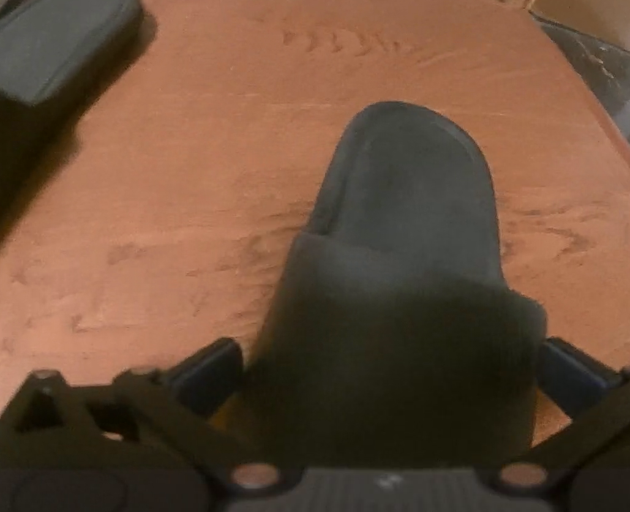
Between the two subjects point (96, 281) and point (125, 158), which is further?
point (125, 158)

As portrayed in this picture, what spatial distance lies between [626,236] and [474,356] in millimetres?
248

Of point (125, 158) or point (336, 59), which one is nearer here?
point (125, 158)

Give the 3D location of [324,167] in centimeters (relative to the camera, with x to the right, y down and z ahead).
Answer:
(0.4, -4.6, 23.5)

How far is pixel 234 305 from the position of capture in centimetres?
18.7

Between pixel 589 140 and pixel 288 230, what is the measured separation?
0.292 metres

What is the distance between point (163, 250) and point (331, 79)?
0.155 m

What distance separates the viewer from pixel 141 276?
181 mm

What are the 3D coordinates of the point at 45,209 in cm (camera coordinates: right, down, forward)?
(-12.5, -1.9, 18.1)

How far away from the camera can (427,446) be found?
0.380 ft

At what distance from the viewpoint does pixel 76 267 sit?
174mm

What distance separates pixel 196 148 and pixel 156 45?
90 millimetres

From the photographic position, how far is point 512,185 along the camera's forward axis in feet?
0.885

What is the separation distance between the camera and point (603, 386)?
0.089 m

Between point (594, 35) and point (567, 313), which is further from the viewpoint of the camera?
point (594, 35)

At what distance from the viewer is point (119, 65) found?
0.232 m

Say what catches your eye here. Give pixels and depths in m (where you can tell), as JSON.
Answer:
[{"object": "black slipper", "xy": [403, 258]}, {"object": "wood floor", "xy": [237, 160], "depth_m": 0.222}]

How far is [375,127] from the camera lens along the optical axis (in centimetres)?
18.7
